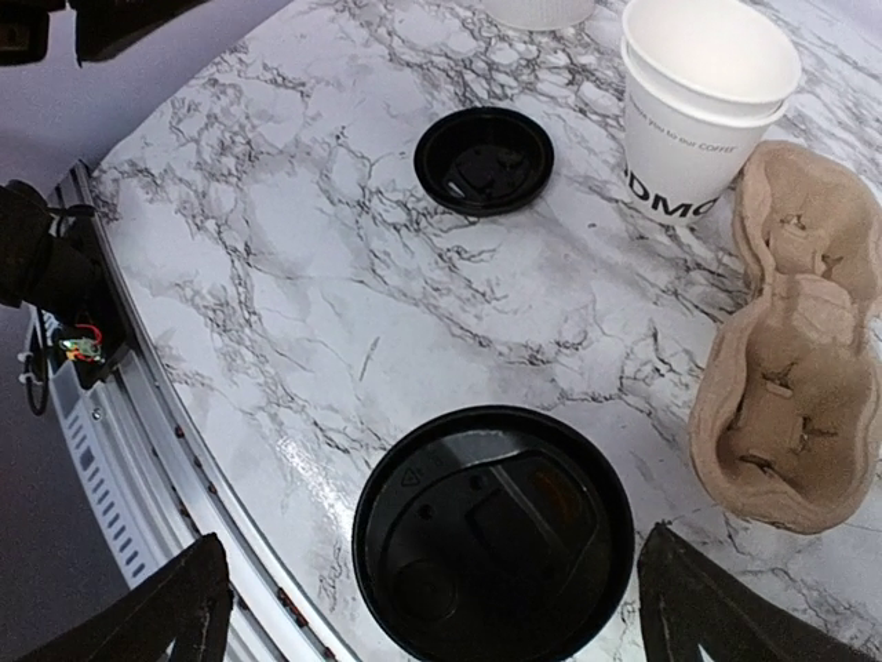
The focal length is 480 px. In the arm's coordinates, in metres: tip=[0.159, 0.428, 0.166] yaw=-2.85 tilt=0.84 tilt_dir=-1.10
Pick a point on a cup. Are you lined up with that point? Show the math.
Cup: at (684, 151)
Spot straight below the gripper: (458, 553)
Gap right in the image: about 0.112 m
Gap up in the image: about 0.164 m
Image right, in the arm's axes = (cos(yaw), sin(yaw)) = (cos(-2.85), sin(-2.85)) = (-0.958, -0.287)
Image up, in the arm's axes = (-sin(yaw), cos(yaw)) = (0.287, -0.958)
Move = gap right * image right + gap up * image up = 0.112 * (-0.958, -0.287) + 0.164 * (0.287, -0.958) = (-0.060, -0.189) m
New position = tip + move = (0.159, 0.428) + (-0.060, -0.189) = (0.099, 0.239) m
Distance to move = sqrt((-0.060)^2 + (-0.189)^2) = 0.198 m
Lined up (within 0.02 m)? 0.198 >= 0.02, so no
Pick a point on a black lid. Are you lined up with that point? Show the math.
Black lid: at (494, 534)
Spot straight below the gripper: (458, 553)
Gap right in the image: about 0.010 m
Gap up in the image: about 0.005 m
Image right, in the arm's axes = (cos(yaw), sin(yaw)) = (cos(-2.85), sin(-2.85)) = (-0.958, -0.287)
Image up, in the arm's axes = (-sin(yaw), cos(yaw)) = (0.287, -0.958)
Move = gap right * image right + gap up * image up = 0.010 * (-0.958, -0.287) + 0.005 * (0.287, -0.958) = (-0.008, -0.008) m
New position = tip + move = (0.159, 0.428) + (-0.008, -0.008) = (0.151, 0.420) m
Distance to move = sqrt((-0.008)^2 + (-0.008)^2) = 0.011 m
Lined up (within 0.02 m)? 0.011 < 0.02, so yes
